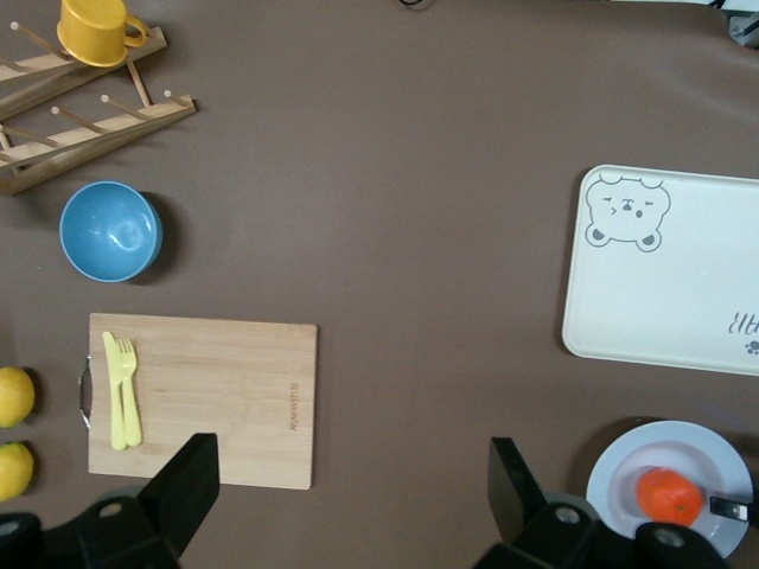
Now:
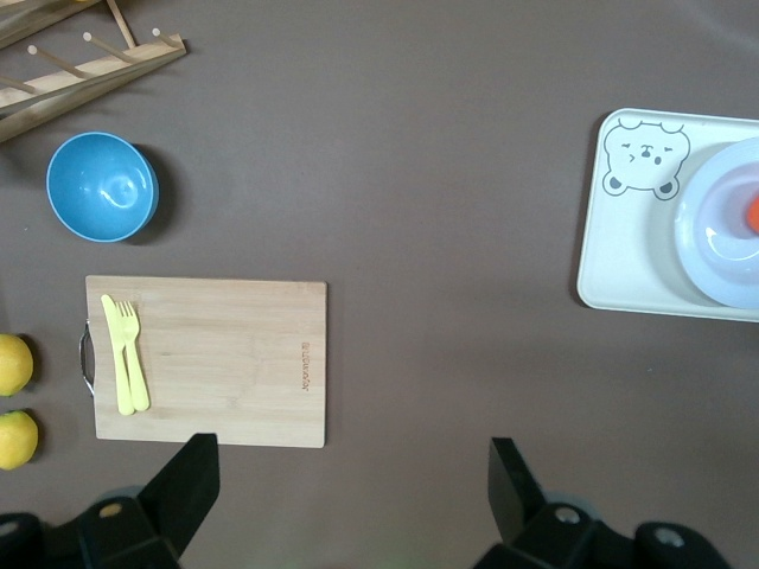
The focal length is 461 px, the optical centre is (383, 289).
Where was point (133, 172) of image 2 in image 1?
[140, 217]
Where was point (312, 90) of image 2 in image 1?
[309, 145]
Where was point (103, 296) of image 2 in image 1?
[105, 333]
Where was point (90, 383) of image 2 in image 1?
[87, 417]
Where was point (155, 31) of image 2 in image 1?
[167, 93]
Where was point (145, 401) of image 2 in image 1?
[137, 436]
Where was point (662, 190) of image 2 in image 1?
[644, 242]
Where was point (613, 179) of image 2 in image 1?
[596, 231]
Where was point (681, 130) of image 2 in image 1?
[660, 186]
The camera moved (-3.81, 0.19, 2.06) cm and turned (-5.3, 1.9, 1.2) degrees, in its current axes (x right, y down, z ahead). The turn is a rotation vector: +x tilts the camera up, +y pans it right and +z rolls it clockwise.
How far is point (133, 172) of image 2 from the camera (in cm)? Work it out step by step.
Match in image 1: (140, 217)
Lens distortion: small
With the camera's turn undone = (140, 217) rotated by (5.3, -1.9, -1.2) degrees = (113, 176)
Parallax in x = 113 - 133 = -20 px
Pixels from centre = 113 - 383 = -270 px
Depth = (focal length * move right - pixels from centre * move ahead) / parallax = (461 * (-3.81) - (-270) * 2.06) / (-20) = (-1756.41 - (-556.2)) / (-20) = -1200.21 / (-20) = 60.0 cm
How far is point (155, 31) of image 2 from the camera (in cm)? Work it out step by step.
Match in image 1: (167, 93)
Lens distortion: small
With the camera's turn undone = (167, 93) rotated by (5.3, -1.9, -1.2) degrees = (133, 42)
Parallax in x = 133 - 155 = -22 px
Pixels from centre = 133 - 383 = -250 px
Depth = (focal length * move right - pixels from centre * move ahead) / parallax = (461 * (-3.81) - (-250) * 2.06) / (-22) = (-1756.41 - (-515)) / (-22) = -1241.41 / (-22) = 56.4 cm
